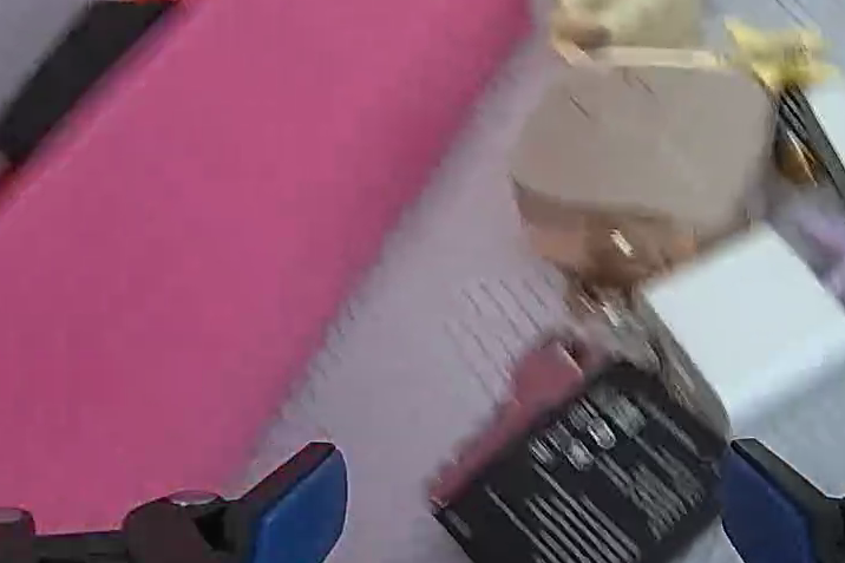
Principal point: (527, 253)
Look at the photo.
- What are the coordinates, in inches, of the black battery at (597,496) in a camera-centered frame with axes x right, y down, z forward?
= (0.6, 2.2, 7.9)
